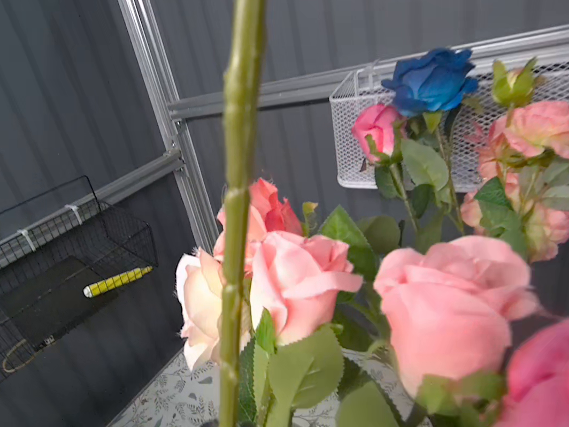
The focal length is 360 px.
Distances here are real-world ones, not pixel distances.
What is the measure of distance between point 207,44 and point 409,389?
66.2cm

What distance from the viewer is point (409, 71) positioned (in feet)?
1.156

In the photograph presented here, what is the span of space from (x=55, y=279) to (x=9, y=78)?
312mm

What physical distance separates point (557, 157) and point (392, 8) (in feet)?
0.914

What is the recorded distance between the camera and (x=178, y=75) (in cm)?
73.9

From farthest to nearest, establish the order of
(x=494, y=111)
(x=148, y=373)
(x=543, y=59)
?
(x=148, y=373) > (x=543, y=59) > (x=494, y=111)

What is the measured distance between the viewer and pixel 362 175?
0.469 meters

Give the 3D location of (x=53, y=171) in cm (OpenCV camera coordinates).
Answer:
(-40.7, -7.0, 58.2)

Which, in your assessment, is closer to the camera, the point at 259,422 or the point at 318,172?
the point at 259,422

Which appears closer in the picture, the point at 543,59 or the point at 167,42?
the point at 543,59

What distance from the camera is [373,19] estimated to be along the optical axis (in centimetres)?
51.5

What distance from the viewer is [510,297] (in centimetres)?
13.4

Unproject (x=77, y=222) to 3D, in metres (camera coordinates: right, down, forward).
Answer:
(-0.375, 0.015, 0.598)

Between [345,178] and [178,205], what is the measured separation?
1.544ft

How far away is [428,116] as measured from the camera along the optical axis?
348 mm

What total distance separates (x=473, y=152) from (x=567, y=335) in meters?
0.273

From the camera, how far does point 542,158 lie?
0.325m

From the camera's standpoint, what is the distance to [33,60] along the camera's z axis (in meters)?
0.552

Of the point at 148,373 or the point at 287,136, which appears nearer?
the point at 287,136

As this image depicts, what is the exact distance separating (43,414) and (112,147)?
0.488 meters

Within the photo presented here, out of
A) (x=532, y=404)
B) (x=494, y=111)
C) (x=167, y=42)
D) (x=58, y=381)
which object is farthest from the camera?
(x=167, y=42)

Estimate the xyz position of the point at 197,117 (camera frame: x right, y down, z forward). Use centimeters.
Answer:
(-19.0, -18.9, 75.5)

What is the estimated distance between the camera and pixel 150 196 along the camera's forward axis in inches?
29.89
